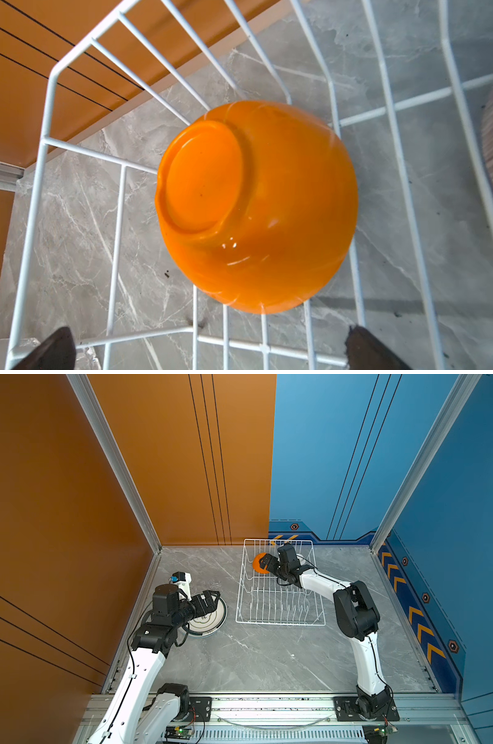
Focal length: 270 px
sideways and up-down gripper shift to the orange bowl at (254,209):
2 cm to the right; 3 cm up.
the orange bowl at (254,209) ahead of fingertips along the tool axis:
4 cm.
